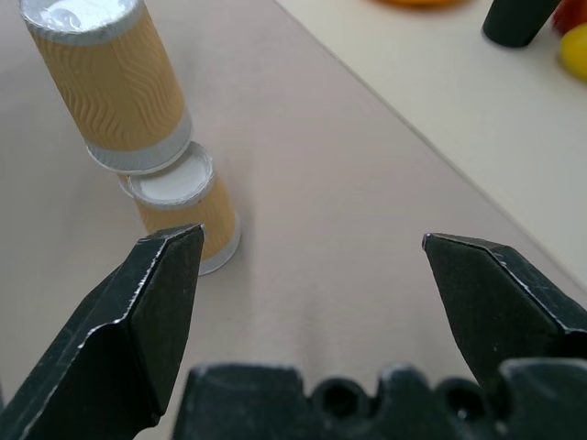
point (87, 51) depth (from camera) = 15cm.
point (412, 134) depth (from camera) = 36cm.
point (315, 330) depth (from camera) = 25cm.
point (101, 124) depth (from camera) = 18cm.
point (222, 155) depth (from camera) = 34cm.
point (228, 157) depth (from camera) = 33cm.
